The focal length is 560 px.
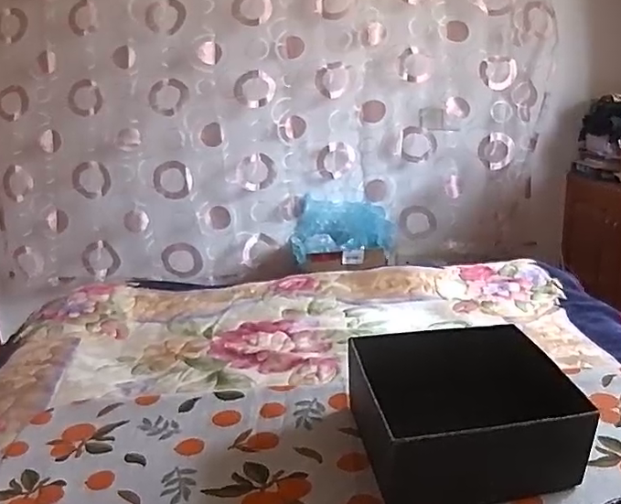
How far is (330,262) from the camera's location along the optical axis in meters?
2.022

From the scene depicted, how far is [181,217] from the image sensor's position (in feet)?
7.047

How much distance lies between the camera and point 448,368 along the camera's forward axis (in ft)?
1.288

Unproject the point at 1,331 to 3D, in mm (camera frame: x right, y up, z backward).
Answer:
(-1336, -265, -2155)

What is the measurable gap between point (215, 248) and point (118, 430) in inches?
71.83

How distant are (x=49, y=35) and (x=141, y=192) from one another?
75.5 cm

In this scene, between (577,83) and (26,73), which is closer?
(26,73)

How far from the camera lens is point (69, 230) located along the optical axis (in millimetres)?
2105

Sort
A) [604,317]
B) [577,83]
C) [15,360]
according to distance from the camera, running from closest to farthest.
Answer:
[15,360] < [604,317] < [577,83]

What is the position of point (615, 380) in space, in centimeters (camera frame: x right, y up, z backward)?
(25.6, -9.9, -41.6)

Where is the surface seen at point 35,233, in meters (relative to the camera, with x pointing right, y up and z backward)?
(-1.102, 0.126, -2.084)

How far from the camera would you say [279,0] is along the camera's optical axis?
1990 millimetres

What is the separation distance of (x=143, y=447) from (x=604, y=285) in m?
2.062

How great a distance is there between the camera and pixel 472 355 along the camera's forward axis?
1.292 ft

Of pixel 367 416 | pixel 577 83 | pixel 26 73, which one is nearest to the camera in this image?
pixel 367 416

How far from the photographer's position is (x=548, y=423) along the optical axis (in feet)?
0.910

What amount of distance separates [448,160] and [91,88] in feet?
4.614

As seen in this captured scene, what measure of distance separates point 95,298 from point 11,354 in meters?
0.300

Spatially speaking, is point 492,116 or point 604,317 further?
point 492,116

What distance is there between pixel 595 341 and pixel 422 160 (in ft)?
3.917

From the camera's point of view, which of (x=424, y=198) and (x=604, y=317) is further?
(x=424, y=198)

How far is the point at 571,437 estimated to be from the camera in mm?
283

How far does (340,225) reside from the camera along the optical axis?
2171 mm
